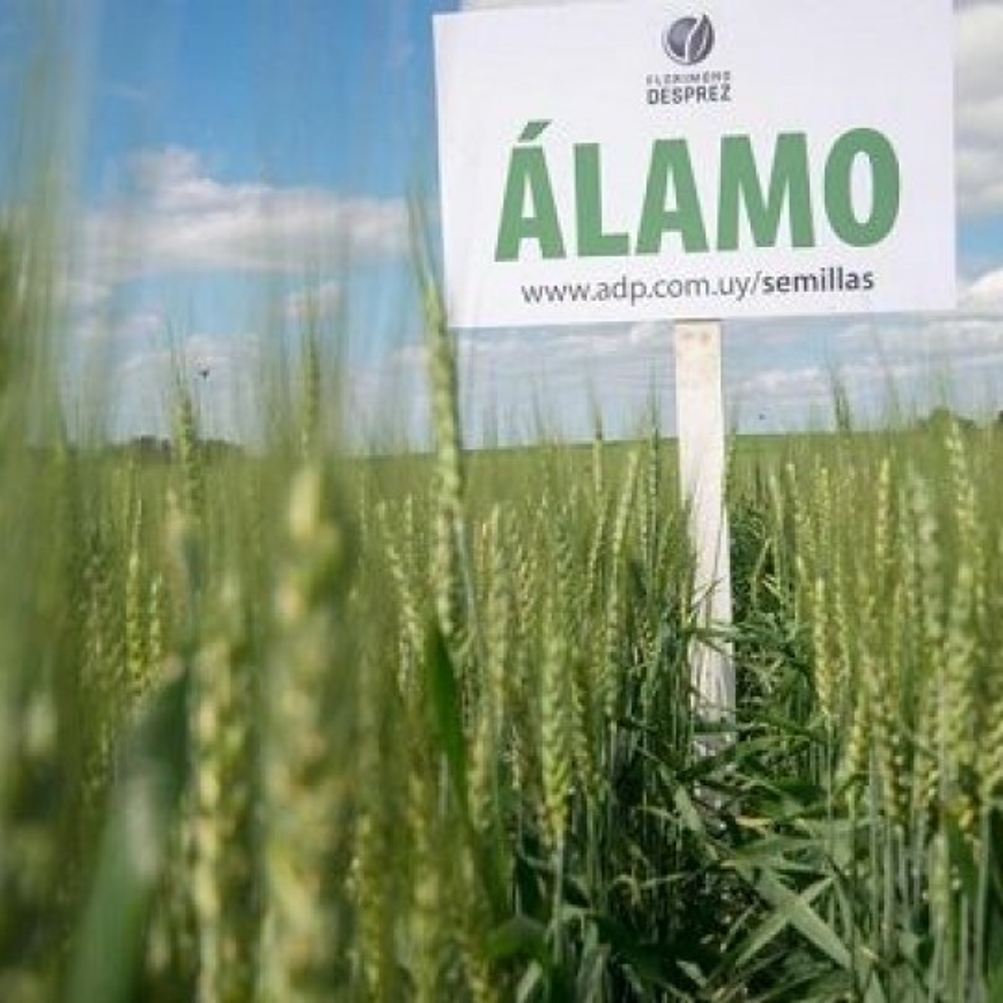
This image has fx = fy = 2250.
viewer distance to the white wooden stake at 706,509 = 2.57 m
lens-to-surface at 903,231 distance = 2.50 m
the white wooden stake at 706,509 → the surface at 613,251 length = 0.31 m
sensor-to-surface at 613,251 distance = 2.51 m
